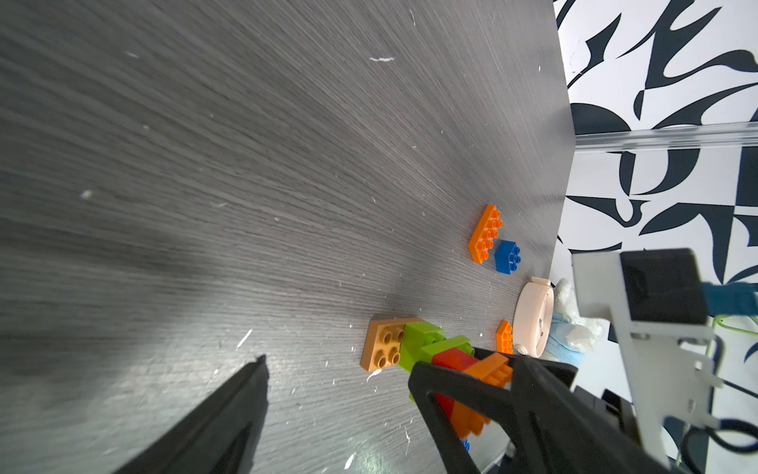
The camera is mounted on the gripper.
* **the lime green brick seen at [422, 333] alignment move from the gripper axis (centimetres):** right 3, then down 7
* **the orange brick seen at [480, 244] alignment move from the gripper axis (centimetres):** right 11, then down 6
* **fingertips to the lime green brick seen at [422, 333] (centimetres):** 12
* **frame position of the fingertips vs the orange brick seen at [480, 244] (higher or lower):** lower
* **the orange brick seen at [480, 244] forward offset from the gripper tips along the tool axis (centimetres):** 20
